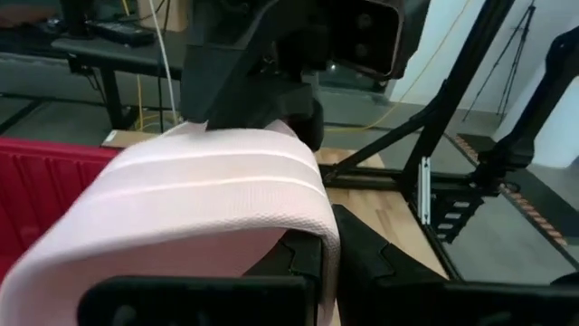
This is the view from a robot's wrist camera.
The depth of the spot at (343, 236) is 79 millimetres.
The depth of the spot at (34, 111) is 2176 millimetres.
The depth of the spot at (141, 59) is 827 millimetres.
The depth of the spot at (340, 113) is 3245 millimetres.
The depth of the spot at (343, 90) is 3815 millimetres.
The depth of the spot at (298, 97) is 177 millimetres.
